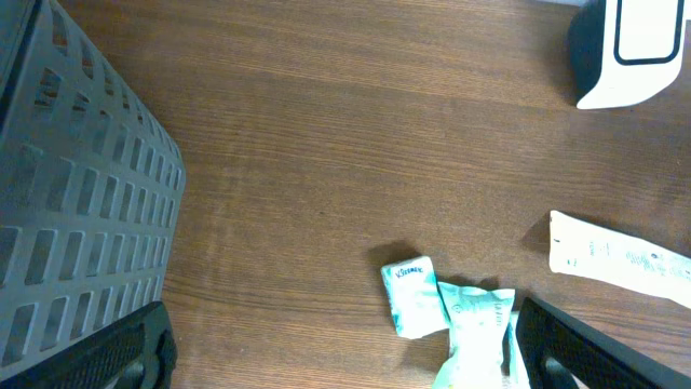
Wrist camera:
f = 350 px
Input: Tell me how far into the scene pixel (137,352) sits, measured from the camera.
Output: Maybe 8.4 centimeters.
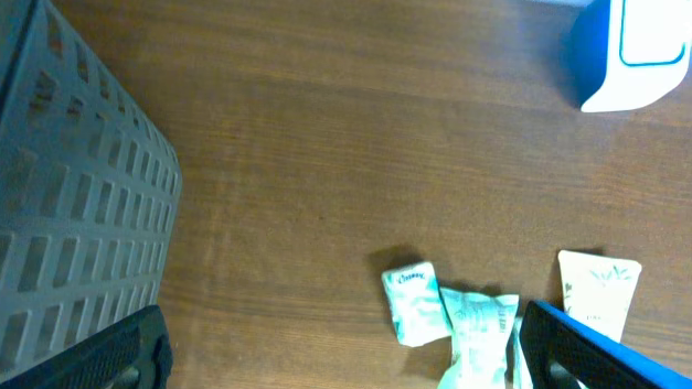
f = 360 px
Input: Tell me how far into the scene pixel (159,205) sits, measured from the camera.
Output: Maybe 33.6 centimeters.
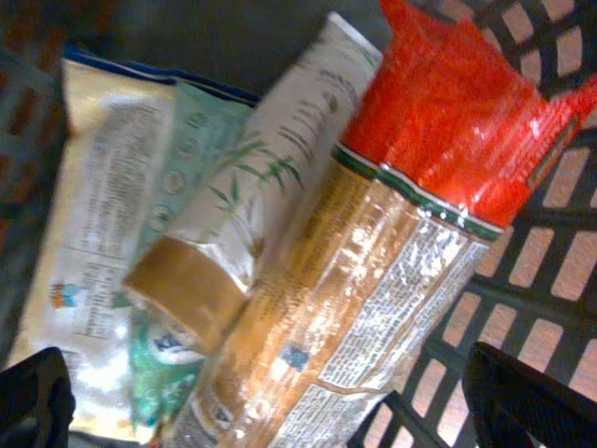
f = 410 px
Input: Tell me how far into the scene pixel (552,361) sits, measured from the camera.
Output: Maybe 14.8 centimeters.
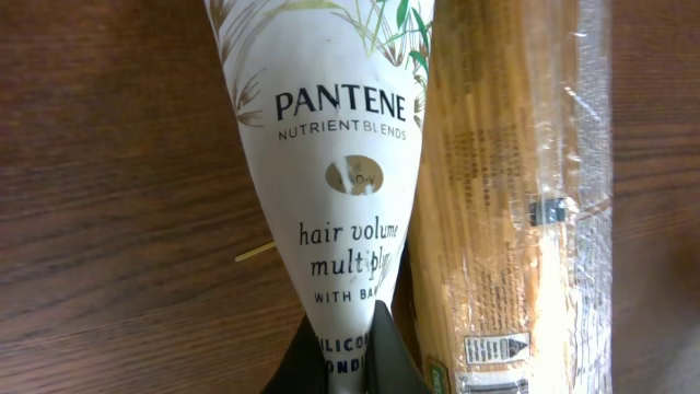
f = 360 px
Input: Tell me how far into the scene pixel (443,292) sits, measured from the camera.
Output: Maybe 12.8 centimeters.
